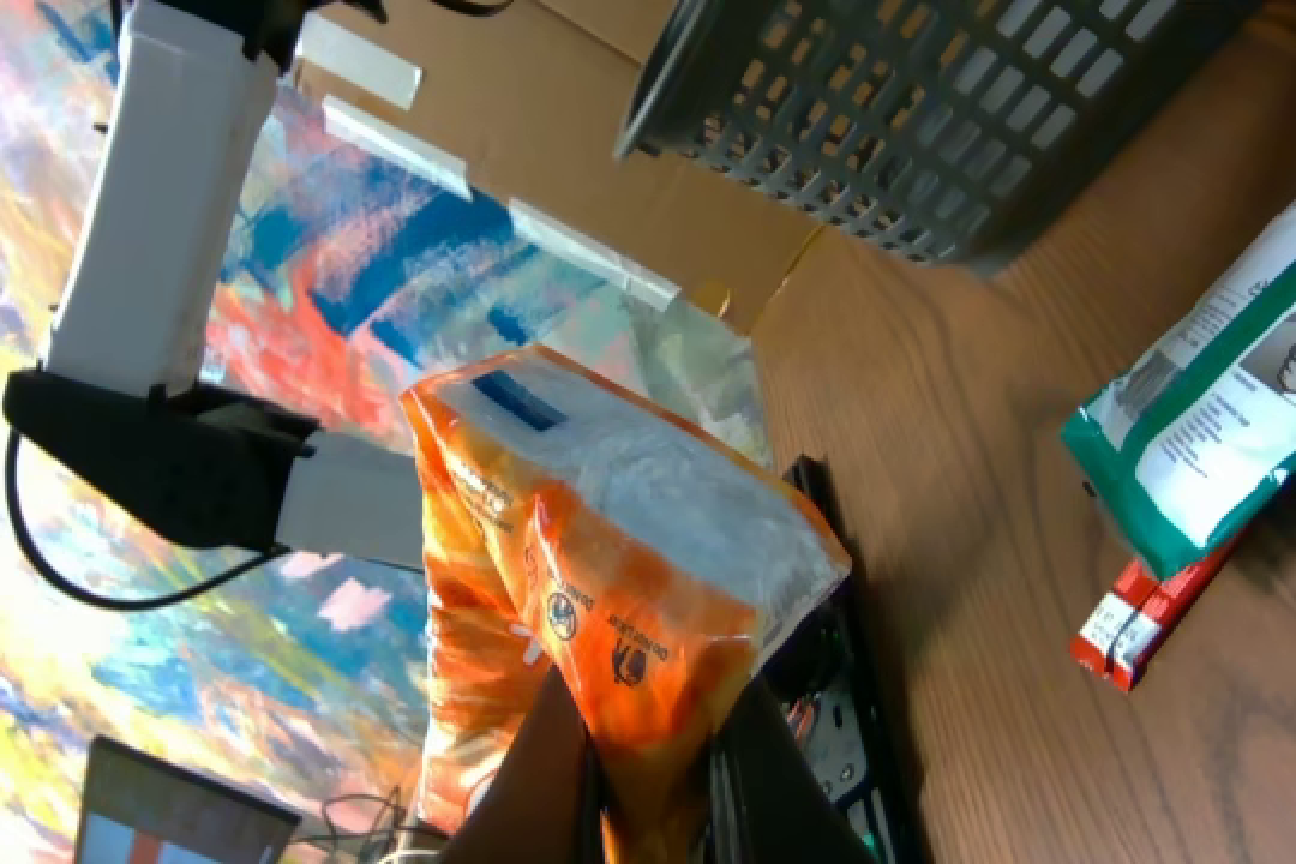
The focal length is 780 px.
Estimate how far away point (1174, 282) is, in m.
0.407
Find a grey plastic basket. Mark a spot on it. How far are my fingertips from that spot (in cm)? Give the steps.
Where the fingertips would meet: pixel (639, 715), depth ≈ 9.5 cm
Grey plastic basket: pixel (922, 118), depth ≈ 47.7 cm
Ahead = object depth - fingertip depth = 47.7 - 9.5 = 38.2 cm
Right of the fingertips ≈ 17.4 cm
Down from the fingertips ≈ -22.6 cm
Distance = sqrt(ahead^2 + right^2 + down^2) = sqrt(38.2^2 + 17.4^2 + (-22.6)^2) = 47.7 cm
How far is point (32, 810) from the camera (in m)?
1.726
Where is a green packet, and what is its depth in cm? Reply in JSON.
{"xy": [1285, 358], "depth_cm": 29.8}
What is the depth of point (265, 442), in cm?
39.1
